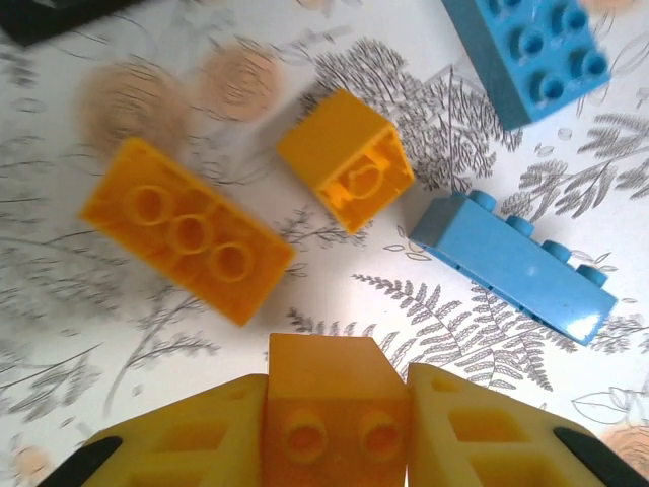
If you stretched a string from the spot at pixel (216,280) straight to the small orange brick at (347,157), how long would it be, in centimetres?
5.9 centimetres.

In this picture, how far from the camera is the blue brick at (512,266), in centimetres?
12.6 centimetres.

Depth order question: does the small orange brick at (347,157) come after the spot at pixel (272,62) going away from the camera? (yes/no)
No.

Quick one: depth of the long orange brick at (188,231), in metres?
0.131 metres.

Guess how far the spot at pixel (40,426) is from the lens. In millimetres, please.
153 millimetres.

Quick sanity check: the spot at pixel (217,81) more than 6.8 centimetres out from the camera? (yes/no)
Yes.

